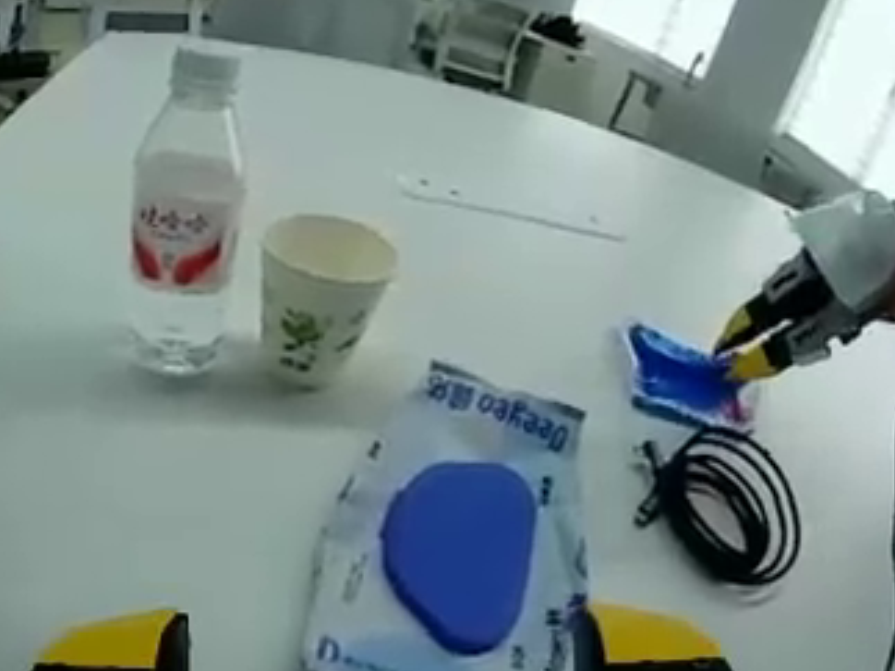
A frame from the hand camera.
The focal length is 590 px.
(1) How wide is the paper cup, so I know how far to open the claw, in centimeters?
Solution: 6.3 centimeters
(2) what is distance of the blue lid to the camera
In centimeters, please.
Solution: 25.7 centimeters
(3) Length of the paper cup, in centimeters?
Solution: 9.6 centimeters
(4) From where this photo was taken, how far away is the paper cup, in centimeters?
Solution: 28.6 centimeters
